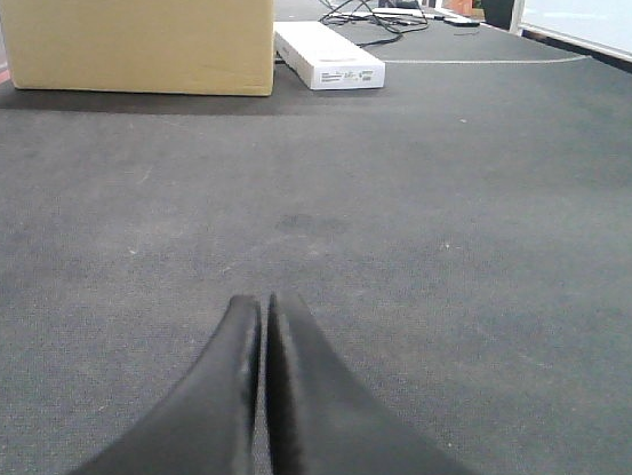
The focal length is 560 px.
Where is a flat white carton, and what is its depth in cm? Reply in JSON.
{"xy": [328, 54], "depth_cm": 112.5}
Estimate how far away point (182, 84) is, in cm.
98.5
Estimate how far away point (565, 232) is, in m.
0.54
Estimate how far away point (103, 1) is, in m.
0.93
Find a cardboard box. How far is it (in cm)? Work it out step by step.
Pixel: (137, 20)
Edge pixels: (0, 18), (273, 18)
Size in pixels = 273 - 0 = 273 px
Real size ≈ 45.1 cm
Distance = focal length * real size / size in pixels = 560 * 45.1 / 273 = 92.5 cm
